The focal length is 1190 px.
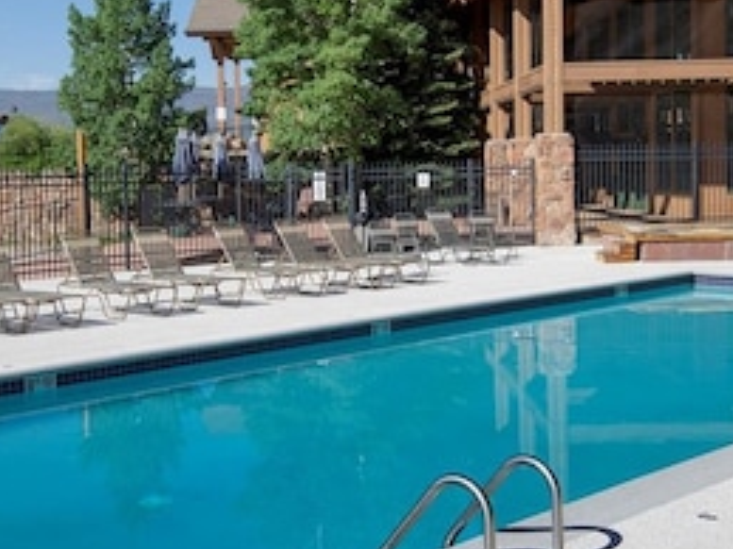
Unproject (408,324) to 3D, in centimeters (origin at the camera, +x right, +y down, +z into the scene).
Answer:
(51, 59, 1441)

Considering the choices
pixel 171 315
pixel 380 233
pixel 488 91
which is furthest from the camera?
pixel 488 91

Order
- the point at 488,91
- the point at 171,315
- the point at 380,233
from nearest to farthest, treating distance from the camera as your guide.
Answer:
the point at 171,315 → the point at 380,233 → the point at 488,91

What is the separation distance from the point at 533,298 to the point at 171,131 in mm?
18997

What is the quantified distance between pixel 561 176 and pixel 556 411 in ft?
44.7

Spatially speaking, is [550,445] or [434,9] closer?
[550,445]

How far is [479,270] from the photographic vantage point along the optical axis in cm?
1951

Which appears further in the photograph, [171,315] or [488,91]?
[488,91]

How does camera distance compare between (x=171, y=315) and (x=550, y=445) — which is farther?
(x=171, y=315)

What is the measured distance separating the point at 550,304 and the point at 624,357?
314cm

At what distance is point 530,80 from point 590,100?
12.0ft

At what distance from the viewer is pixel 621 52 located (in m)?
25.8

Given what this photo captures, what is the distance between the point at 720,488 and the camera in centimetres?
650

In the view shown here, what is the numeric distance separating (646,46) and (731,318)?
35.5 feet

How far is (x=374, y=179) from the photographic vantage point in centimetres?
2775

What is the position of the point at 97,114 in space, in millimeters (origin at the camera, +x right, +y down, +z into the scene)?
(-7385, -4400, 32394)

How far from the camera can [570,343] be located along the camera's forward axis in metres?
14.2

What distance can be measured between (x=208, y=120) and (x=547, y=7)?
18434 millimetres

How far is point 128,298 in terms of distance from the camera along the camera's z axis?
15.5m

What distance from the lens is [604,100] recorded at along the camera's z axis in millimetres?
28864

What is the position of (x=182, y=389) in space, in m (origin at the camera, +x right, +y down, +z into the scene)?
(-1.75, 1.08, 11.38)

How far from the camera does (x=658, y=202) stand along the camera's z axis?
28.5 m

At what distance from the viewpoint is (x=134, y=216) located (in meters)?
26.4
